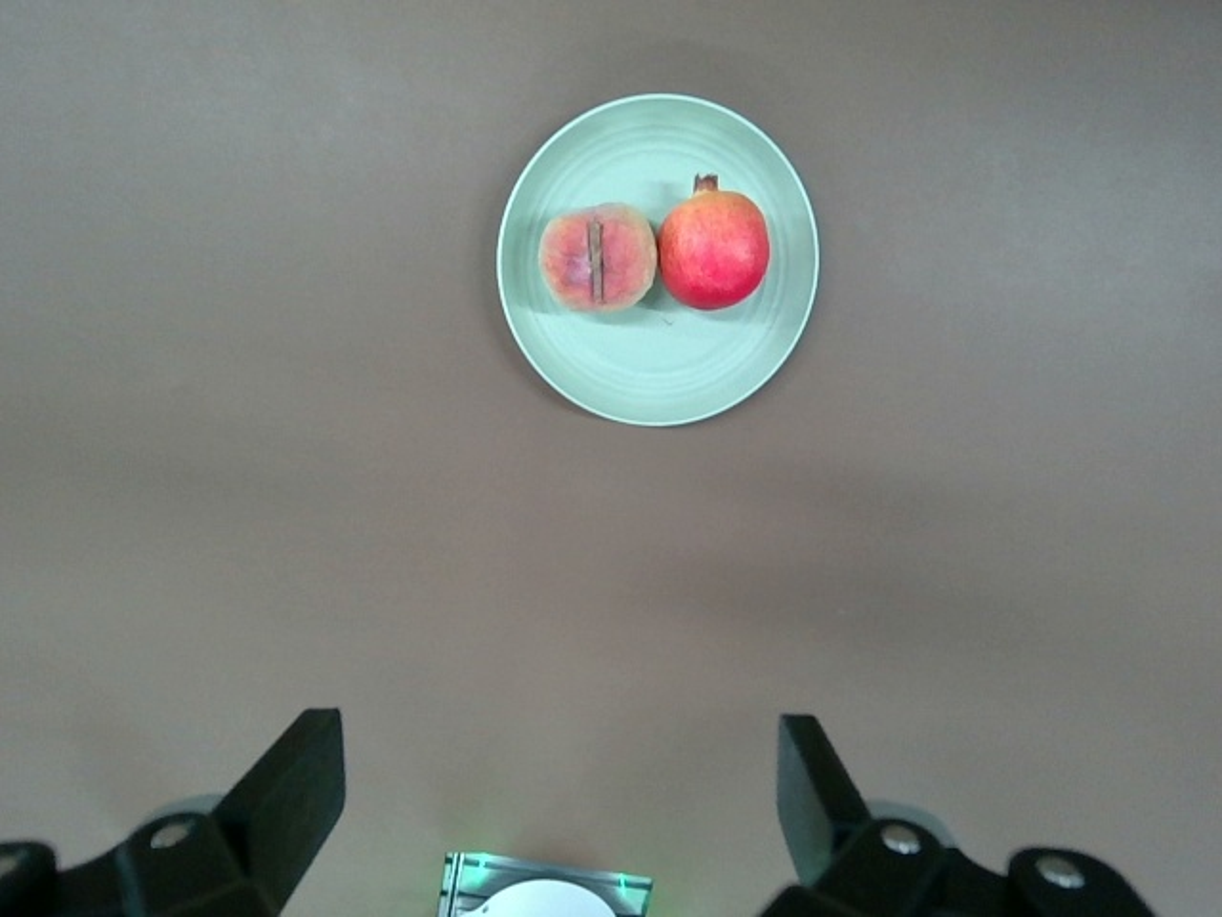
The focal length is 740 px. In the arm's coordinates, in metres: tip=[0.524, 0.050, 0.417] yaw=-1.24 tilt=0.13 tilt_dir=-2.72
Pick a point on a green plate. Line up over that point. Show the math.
Green plate: pixel (652, 363)
Spot straight below the gripper: (589, 411)
Offset right in the picture ≈ 0.047 m
Offset up in the picture ≈ 0.033 m
Picture right, in the arm's axes = (cos(yaw), sin(yaw)) = (cos(-1.24), sin(-1.24)) = (0.325, -0.946)
Picture up, in the arm's axes = (-sin(yaw), cos(yaw)) = (0.946, 0.325)
Move = offset right × picture right + offset up × picture up = 0.047 × (0.325, -0.946) + 0.033 × (0.946, 0.325) = (0.046, -0.034) m
Target = tip + move = (0.524, 0.050) + (0.046, -0.034) = (0.570, 0.016) m
Distance to move = √(0.046² + (-0.034)²) = 0.057 m
Already lined up (within 0.02 m)? 0.057 ≥ 0.02, so no
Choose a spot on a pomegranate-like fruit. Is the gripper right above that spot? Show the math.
Pomegranate-like fruit: pixel (715, 249)
Spot straight below the gripper: (589, 411)
Offset right in the picture ≈ 0.083 m
Offset up in the picture ≈ 0.114 m
Picture right, in the arm's axes = (cos(yaw), sin(yaw)) = (cos(-1.24), sin(-1.24)) = (0.325, -0.946)
Picture up, in the arm's axes = (-sin(yaw), cos(yaw)) = (0.946, 0.325)
Move = offset right × picture right + offset up × picture up = 0.083 × (0.325, -0.946) + 0.114 × (0.946, 0.325) = (0.135, -0.041) m
Target = tip + move = (0.524, 0.050) + (0.135, -0.041) = (0.659, 0.009) m
Distance to move = √(0.135² + (-0.041)²) = 0.141 m
Lined up (within 0.02 m)? 0.141 ≥ 0.02, so no
